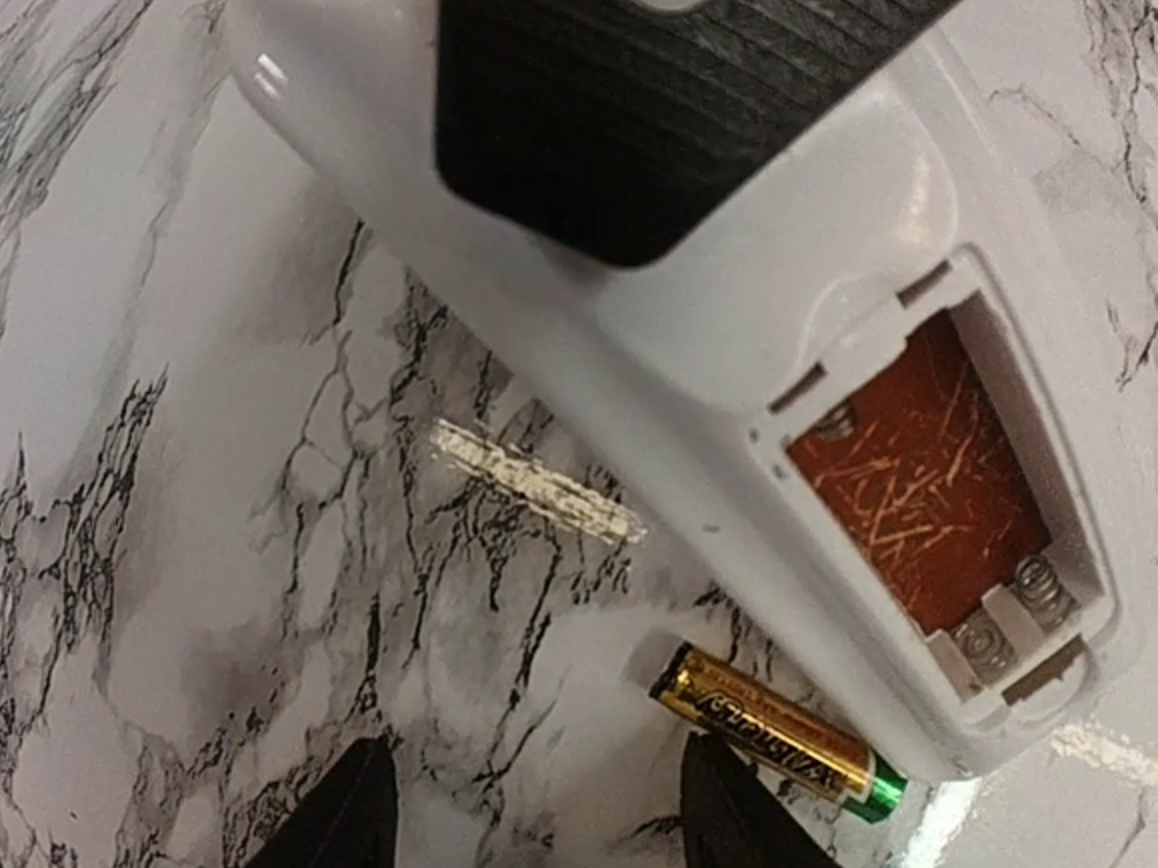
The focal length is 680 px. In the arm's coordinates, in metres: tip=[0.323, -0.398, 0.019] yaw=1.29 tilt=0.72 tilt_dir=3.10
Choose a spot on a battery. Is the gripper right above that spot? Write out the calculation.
Battery: pixel (715, 697)
Going straight down, the gripper lands at: (549, 758)
Error right in the image ≈ 0.027 m
Error up in the image ≈ 0.012 m
Image right, in the arm's axes = (cos(yaw), sin(yaw)) = (cos(1.29), sin(1.29)) = (0.277, 0.961)
Image up, in the arm's axes = (-sin(yaw), cos(yaw)) = (-0.961, 0.277)
Move = error right × image right + error up × image up = 0.027 × (0.277, 0.961) + 0.012 × (-0.961, 0.277) = (-0.004, 0.029) m
Target = tip + move = (0.323, -0.398) + (-0.004, 0.029) = (0.319, -0.369) m
Distance to move = √((-0.004)² + 0.029²) = 0.029 m
Lined up (within 0.02 m)? 0.029 ≥ 0.02, so no
